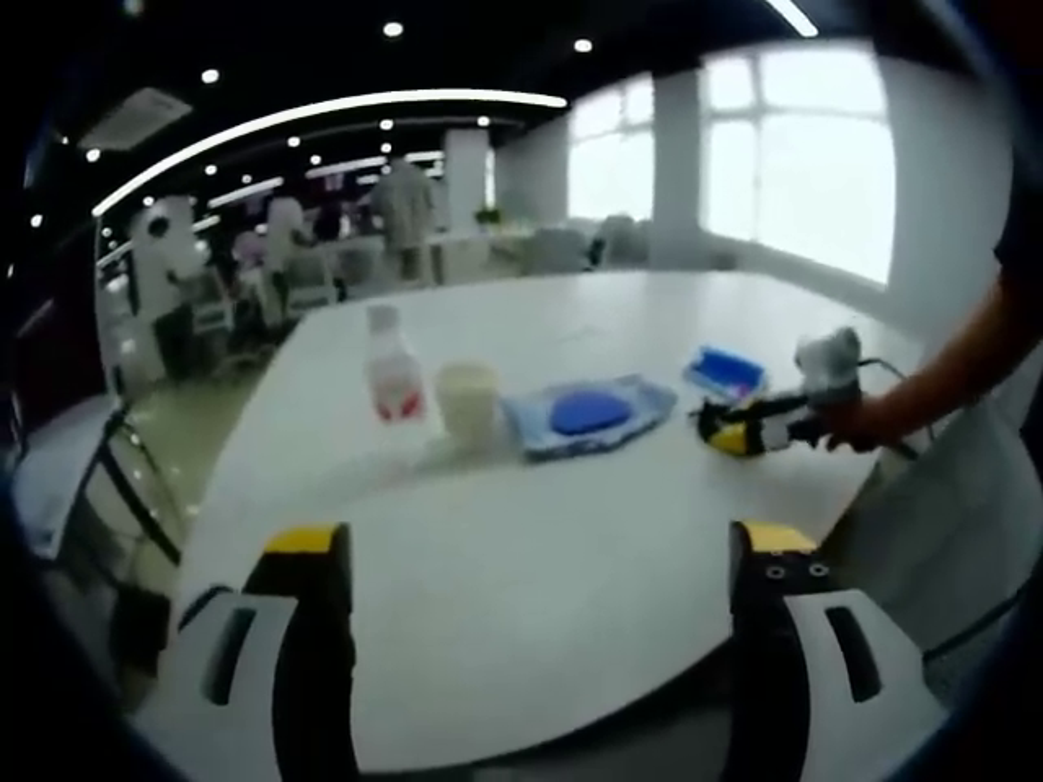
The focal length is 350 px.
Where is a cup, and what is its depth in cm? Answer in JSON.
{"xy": [465, 386], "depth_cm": 34.1}
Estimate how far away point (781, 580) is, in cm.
6.4
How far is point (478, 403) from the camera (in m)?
0.344
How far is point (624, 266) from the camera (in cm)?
234.1
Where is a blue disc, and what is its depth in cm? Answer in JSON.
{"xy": [580, 411], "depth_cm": 42.6}
